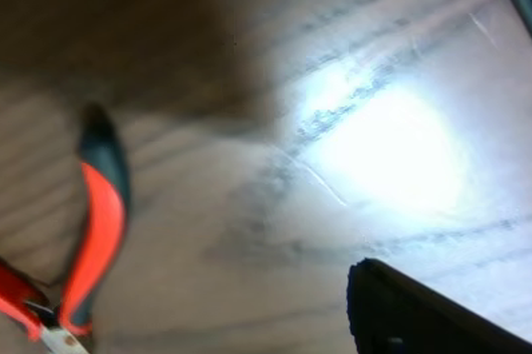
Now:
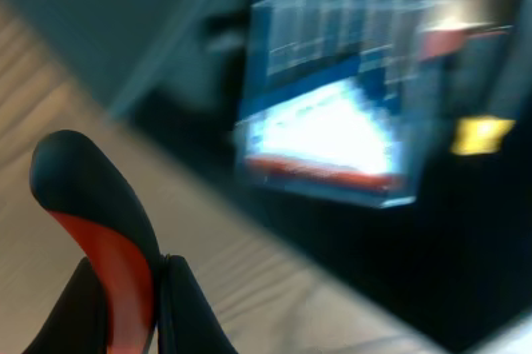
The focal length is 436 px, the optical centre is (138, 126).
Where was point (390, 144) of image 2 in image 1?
out of view
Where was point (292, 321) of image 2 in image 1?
[273, 182]
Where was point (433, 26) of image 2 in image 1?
out of view
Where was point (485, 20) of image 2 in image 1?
out of view
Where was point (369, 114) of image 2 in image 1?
out of view
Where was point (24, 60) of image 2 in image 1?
out of view
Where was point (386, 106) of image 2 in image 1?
out of view
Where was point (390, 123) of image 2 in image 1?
out of view
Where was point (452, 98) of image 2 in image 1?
out of view
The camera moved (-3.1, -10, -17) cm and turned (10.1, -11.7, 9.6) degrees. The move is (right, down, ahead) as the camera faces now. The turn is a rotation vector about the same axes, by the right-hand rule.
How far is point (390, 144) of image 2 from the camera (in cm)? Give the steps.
In image 1: out of view, so can't triangulate
Depth ≈ 19.5 cm
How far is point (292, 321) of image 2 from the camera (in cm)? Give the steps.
In image 1: (273, 182)
Lens distortion: small
Without the rotation = (273, 182) rotated by (-10.1, 11.7, -9.6) degrees = (402, 237)
Shift in x = 402 − 292 = 110 px
Pixels from centre = 402 − 138 = 264 px
Depth = (focal length × move right − pixels from centre × move ahead) / shift = (436 × (-3.1) − 264 × (-17)) / 110 = (-1351.6 − (-4488)) / 110 = 3136.4 / 110 = 28.5 cm
